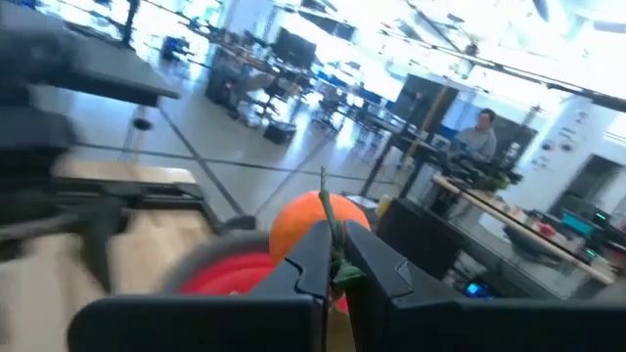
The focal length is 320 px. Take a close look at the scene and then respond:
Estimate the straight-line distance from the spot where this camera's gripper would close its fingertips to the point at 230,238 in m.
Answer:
0.157

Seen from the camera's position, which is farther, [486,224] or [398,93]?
[486,224]

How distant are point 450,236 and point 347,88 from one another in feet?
11.544

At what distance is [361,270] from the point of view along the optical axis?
0.251ft

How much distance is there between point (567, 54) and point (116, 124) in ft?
16.756

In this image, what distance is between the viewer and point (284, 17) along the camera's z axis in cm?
515.9

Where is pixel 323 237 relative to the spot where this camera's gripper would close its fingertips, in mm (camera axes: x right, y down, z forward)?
(-7, -2, -21)

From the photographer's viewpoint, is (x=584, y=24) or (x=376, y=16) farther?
(x=376, y=16)

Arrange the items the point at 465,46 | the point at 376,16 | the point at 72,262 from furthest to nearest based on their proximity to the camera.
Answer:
the point at 376,16, the point at 465,46, the point at 72,262

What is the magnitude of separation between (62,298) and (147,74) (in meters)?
0.763

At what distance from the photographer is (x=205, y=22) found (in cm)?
498.8

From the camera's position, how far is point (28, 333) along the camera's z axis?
13.40 inches

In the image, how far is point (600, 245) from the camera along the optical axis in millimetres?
2164

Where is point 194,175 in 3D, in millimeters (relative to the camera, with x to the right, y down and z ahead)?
(-997, -23, 2719)

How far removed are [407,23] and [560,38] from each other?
1952mm

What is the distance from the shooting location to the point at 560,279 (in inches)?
91.36

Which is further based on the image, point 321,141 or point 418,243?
point 321,141

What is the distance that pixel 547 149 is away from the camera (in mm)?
3656

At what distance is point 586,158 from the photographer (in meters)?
3.476

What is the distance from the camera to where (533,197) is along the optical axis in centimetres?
370.9

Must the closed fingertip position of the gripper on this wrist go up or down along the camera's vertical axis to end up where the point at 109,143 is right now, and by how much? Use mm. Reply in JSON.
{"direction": "up", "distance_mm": 309}

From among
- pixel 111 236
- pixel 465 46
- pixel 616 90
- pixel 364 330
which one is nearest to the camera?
pixel 364 330

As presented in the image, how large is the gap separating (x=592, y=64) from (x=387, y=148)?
8.832ft

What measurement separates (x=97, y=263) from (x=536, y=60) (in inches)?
195.66

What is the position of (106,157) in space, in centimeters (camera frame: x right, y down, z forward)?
(-156.2, -15.5, 241.0)

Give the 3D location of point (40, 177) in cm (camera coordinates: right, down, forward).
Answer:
(-21.1, -0.1, 24.6)

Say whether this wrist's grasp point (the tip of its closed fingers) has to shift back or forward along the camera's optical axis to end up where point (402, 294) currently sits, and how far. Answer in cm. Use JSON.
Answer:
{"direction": "back", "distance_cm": 5.0}
